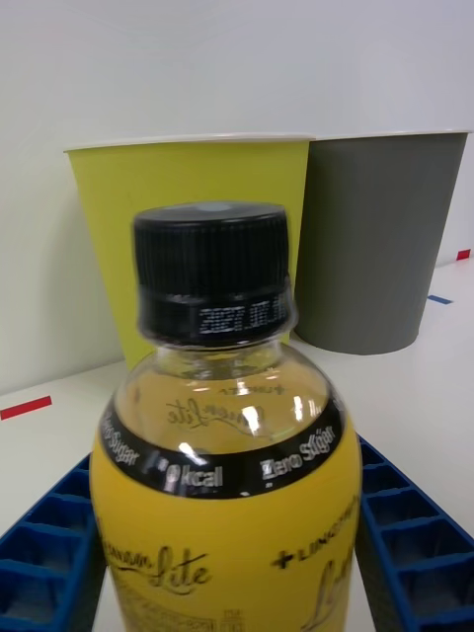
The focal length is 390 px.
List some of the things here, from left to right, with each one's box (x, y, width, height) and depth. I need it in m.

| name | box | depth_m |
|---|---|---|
| red tape strip | [0, 396, 52, 25] | 0.379 |
| yellow-green bucket | [66, 134, 243, 233] | 0.259 |
| dark gray bucket | [295, 132, 172, 223] | 0.373 |
| blue tape strip | [428, 294, 25, 11] | 0.601 |

